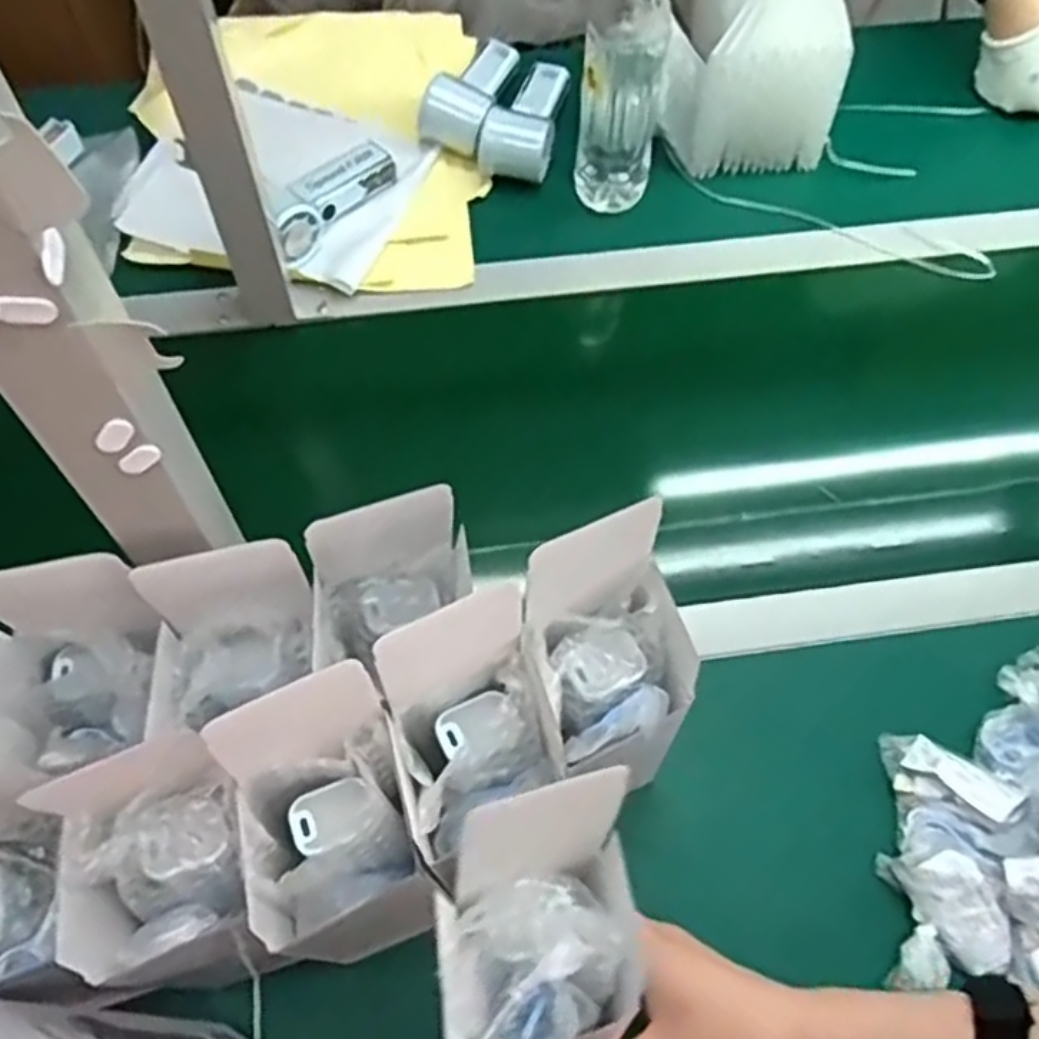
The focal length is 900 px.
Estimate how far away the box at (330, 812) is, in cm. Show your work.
Opposite edges: (286, 686), (359, 961)
Actual size ≈ 12.8 cm
Size in the image = √((359 - 286)² + (961 - 686)²) = 285 px
Distance from the camera = focal length × actual size / size in the image = 900 × 12.8 / 285 = 40.4 cm
